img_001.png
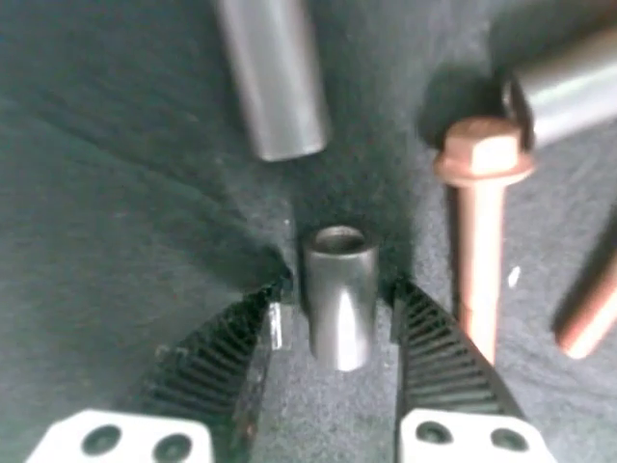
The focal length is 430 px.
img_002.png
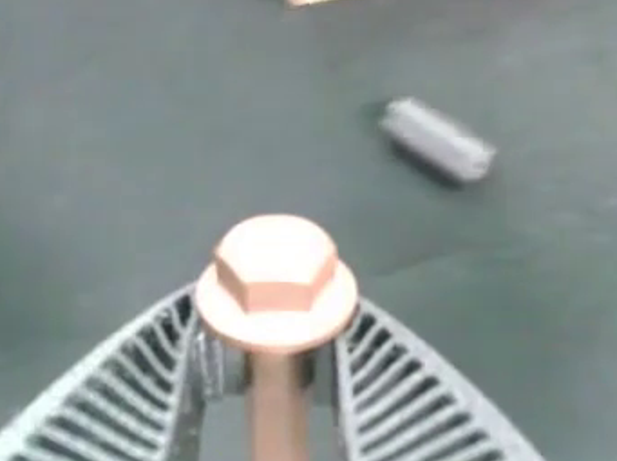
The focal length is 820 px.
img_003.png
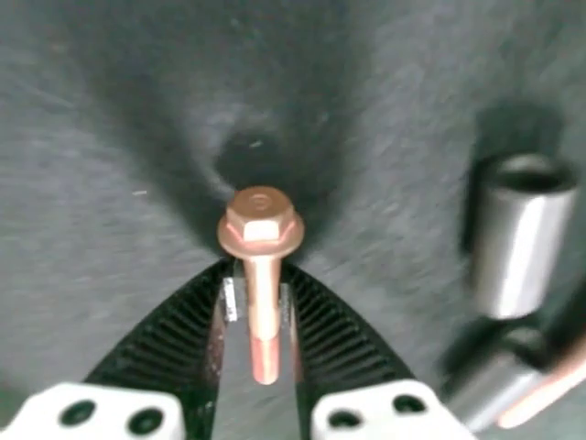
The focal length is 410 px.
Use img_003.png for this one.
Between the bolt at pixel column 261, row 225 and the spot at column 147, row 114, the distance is 4 cm.
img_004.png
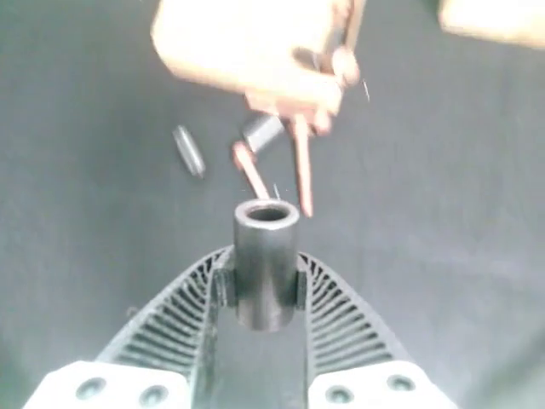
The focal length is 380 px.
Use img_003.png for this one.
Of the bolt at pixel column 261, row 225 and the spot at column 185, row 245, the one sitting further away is the spot at column 185, row 245.
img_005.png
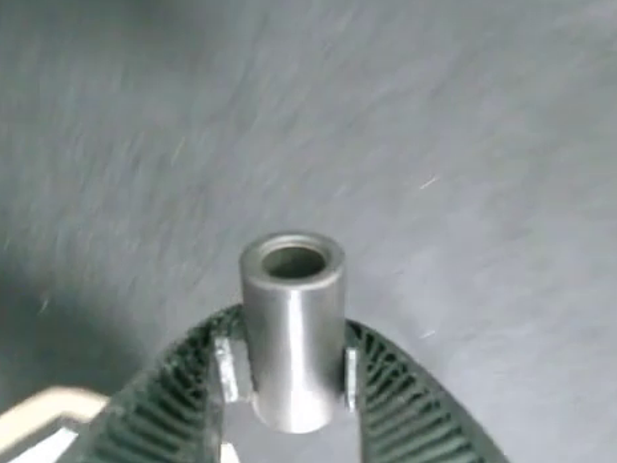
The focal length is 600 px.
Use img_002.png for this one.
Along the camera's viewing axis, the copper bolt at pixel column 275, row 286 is 11 cm out.
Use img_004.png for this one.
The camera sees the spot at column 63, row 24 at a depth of 36 cm.
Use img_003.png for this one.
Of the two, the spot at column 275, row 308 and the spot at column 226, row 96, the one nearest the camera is the spot at column 226, row 96.
